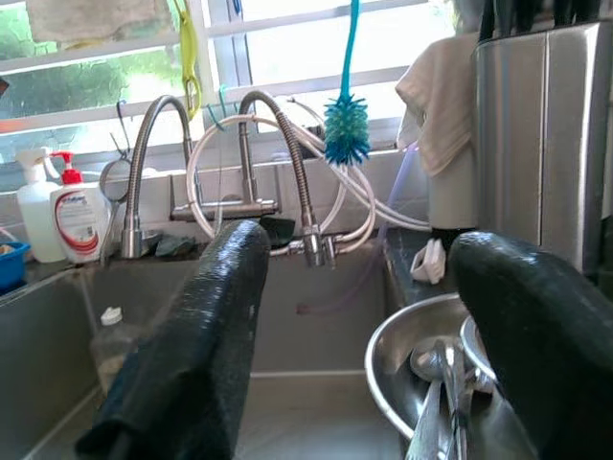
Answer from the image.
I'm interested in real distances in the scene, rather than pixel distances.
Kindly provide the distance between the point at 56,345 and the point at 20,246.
0.166 metres
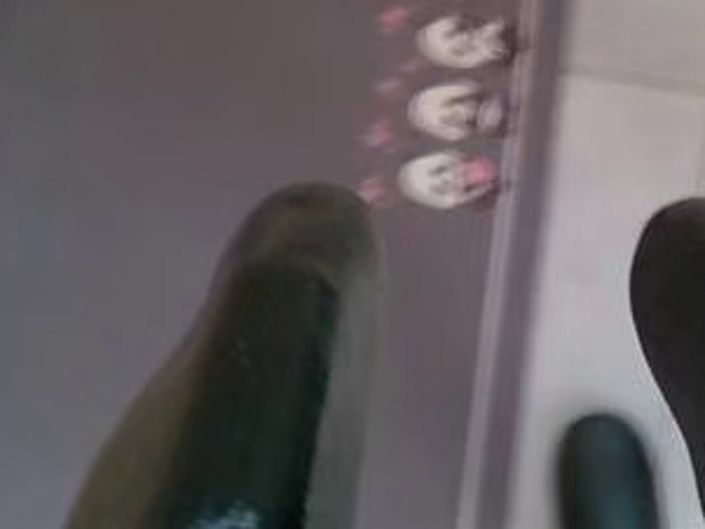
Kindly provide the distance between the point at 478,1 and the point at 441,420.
0.294 metres
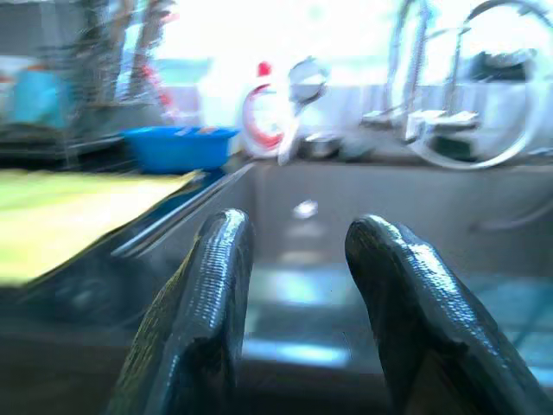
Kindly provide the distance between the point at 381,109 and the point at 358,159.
0.091 metres
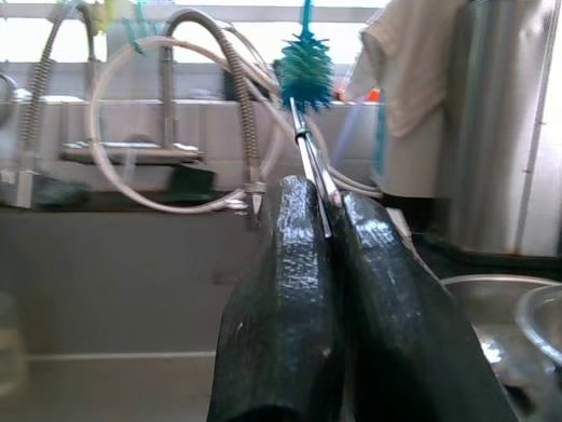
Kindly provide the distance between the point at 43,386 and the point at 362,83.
0.572 metres
